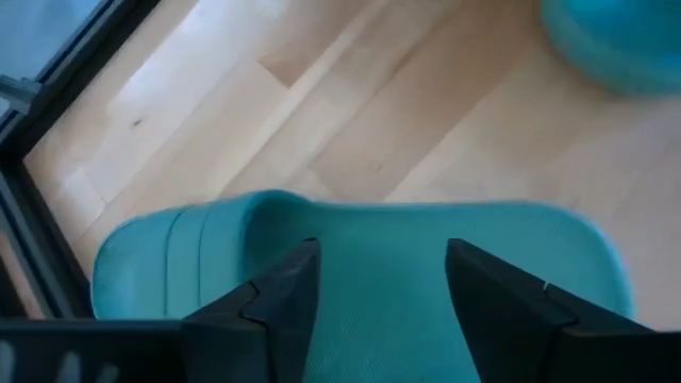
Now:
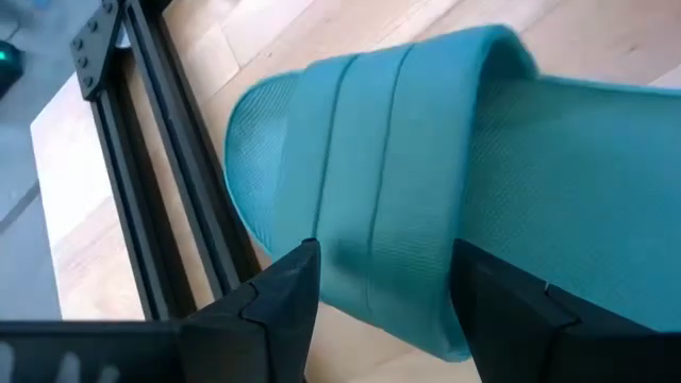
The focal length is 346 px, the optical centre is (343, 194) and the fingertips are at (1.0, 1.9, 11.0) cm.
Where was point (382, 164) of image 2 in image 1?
[198, 288]
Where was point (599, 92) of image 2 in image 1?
[354, 212]
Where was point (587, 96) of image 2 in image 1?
[346, 216]
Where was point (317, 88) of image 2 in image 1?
[155, 240]
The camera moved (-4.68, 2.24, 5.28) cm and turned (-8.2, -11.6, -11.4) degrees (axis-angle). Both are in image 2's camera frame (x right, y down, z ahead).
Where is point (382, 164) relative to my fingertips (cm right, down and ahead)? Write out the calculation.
Match in image 1: (198, 288)
Lens distortion: small
With the camera's turn undone = (198, 288) rotated by (8.2, 11.6, 11.4) degrees = (267, 211)
Shift in x = 267 - 382 = -115 px
Pixels from centre = 267 - 343 = -76 px
Depth = (focal length · move right - pixels from centre · move ahead) / shift = (346 · (-4.68) - (-76) · 5.28) / (-115) = (-1619.28 - (-401.28)) / (-115) = -1218 / (-115) = 10.6 cm
Right of the camera = (x - centre x) · depth / focal length = (382 - 343) · 10.6 / 346 = 1.2 cm
Down from the camera = (y - centre y) · depth / focal length = (164 - 194) · 10.6 / 346 = -0.9 cm
Offset = (right, down, depth) - fingertips = (1.2, -0.9, 10.6) - (1.0, 1.9, 11.0) = (0.2, -2.8, -0.4) cm
Would closing now pinch that exact spot? no
